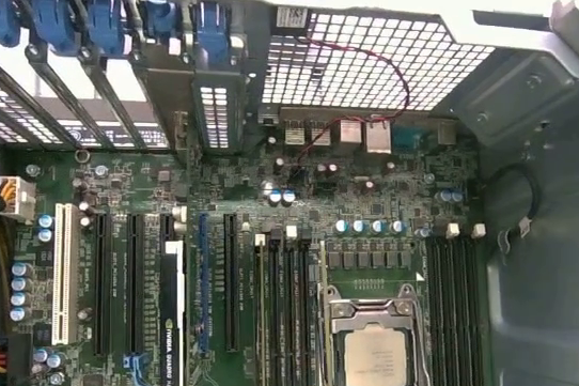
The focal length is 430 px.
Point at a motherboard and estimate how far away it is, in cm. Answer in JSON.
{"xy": [238, 300], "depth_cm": 28.3}
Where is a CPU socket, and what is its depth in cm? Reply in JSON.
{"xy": [378, 343], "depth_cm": 28.9}
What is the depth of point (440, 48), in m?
0.203
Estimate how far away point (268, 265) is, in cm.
28.7
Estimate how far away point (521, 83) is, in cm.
21.4
